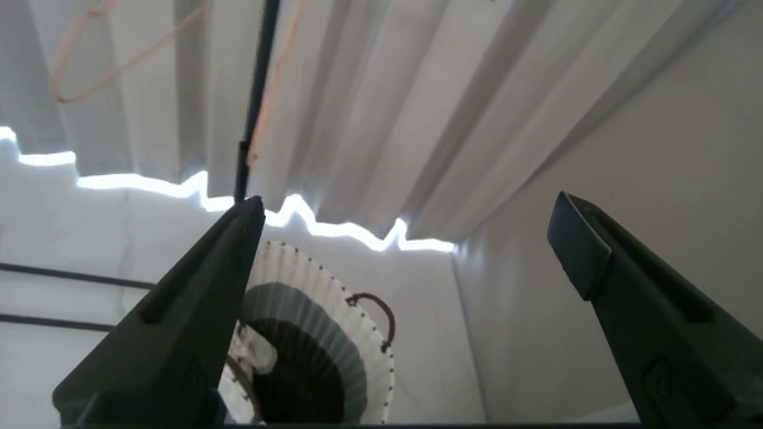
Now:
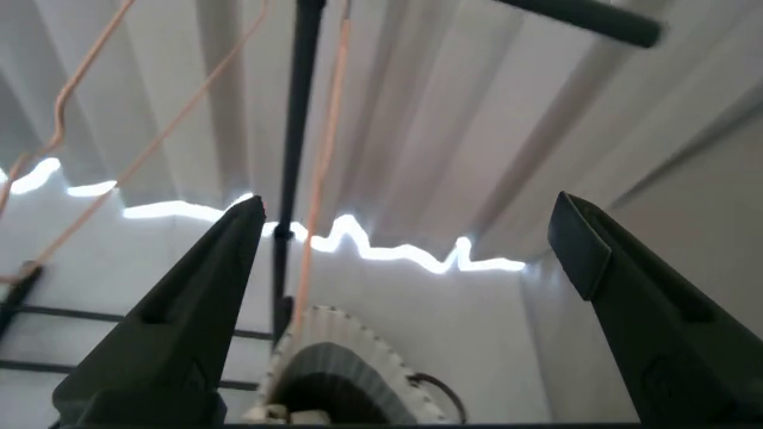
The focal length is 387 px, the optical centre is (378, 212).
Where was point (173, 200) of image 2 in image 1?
[128, 173]
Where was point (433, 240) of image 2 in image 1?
[373, 219]
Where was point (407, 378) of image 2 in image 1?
[346, 300]
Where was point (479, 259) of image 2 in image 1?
[414, 238]
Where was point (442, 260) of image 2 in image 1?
[382, 238]
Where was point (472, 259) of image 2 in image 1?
[408, 238]
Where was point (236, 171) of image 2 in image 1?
[195, 145]
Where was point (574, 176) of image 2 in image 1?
[488, 161]
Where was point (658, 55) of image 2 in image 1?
[541, 57]
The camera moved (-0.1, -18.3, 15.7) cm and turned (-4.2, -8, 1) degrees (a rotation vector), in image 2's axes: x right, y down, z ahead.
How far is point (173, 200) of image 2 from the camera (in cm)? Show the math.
Same point in image 1: (128, 173)
Lens distortion: small
Corrected for the turn = (128, 173) rotated by (4.2, 8, -1) degrees = (196, 152)
Disparity in y = 152 - 200 = -48 px
Pixels from centre = 152 - 212 = -60 px
Depth = (focal length × move down - pixels from centre × move ahead) / disparity = (387 × (-18.3) - (-60) × 15.7) / (-48) = (-7082.1 - (-942)) / (-48) = -6140.1 / (-48) = 127.9 cm
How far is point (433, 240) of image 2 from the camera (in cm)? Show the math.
Same point in image 1: (373, 219)
Lens distortion: small
Corrected for the turn = (373, 219) rotated by (4.2, 8, -1) degrees = (427, 190)
Disparity in y = 190 - 240 = -50 px
Pixels from centre = 190 - 212 = -22 px
Depth = (focal length × move down - pixels from centre × move ahead) / disparity = (387 × (-18.3) - (-22) × 15.7) / (-50) = (-7082.1 - (-345.4)) / (-50) = -6736.7 / (-50) = 134.7 cm
